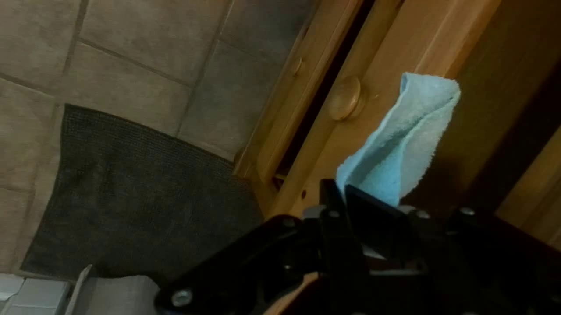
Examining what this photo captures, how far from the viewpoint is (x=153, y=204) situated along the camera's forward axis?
0.996 metres

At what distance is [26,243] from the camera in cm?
96.5

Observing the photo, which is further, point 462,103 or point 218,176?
point 218,176

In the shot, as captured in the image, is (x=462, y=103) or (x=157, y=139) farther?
(x=157, y=139)

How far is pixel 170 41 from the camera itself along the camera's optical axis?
84.3 centimetres

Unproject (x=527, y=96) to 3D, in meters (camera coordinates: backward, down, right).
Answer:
(-0.451, -0.089, 0.344)

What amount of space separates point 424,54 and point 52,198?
1.030 m

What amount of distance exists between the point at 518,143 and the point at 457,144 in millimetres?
104

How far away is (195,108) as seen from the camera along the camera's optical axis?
929 millimetres

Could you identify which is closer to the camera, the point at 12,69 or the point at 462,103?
the point at 462,103

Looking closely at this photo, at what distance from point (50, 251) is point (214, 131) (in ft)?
2.036

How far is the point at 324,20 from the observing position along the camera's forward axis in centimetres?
70.5

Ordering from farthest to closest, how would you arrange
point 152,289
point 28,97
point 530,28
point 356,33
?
point 152,289
point 28,97
point 356,33
point 530,28

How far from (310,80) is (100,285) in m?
0.892

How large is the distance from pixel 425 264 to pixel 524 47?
1.505ft

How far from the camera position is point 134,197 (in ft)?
3.187

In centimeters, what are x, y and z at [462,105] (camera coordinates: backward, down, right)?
(-42.8, -7.2, 24.0)

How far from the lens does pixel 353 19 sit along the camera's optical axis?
24.79 inches

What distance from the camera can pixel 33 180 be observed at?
2.937ft

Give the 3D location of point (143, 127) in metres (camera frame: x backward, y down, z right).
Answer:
(-0.907, -0.089, -0.389)

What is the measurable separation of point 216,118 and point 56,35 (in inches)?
16.96

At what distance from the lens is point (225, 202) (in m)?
1.060

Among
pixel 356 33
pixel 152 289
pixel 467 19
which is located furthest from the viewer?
pixel 152 289
